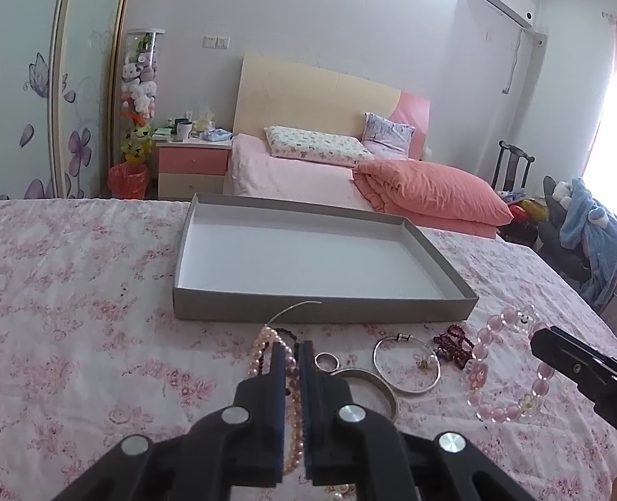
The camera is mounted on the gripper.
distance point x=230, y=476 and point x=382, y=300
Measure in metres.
approx. 0.258 m
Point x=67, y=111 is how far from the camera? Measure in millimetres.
approx. 1144 mm
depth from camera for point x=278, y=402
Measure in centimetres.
approx. 7.7 cm
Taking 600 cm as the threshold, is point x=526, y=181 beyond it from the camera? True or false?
false
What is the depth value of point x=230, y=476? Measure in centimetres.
approx. 5.5 cm
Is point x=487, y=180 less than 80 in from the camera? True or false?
false
